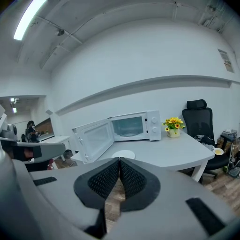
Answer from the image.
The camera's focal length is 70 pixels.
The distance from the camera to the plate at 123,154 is 17.8 in.
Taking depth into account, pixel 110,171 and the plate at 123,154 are 16.0 in apart.
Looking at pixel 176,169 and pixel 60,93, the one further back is pixel 60,93.
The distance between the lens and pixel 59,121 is 81.2 in.
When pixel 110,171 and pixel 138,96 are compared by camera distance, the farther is pixel 138,96.
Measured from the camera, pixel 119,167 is 3.9 in away.
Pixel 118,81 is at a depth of 44.7 in.
